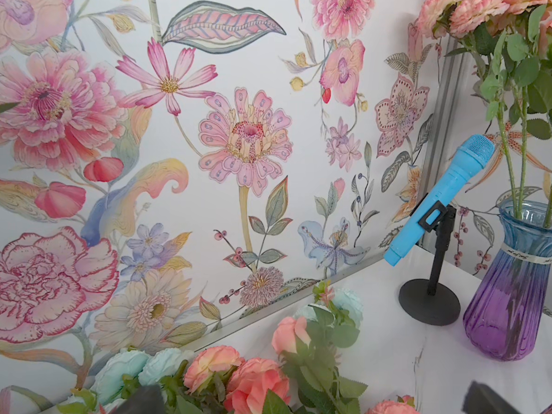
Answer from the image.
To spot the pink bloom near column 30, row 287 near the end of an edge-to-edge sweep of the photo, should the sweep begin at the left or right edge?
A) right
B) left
A) right
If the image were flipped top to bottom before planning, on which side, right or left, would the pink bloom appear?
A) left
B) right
A) left
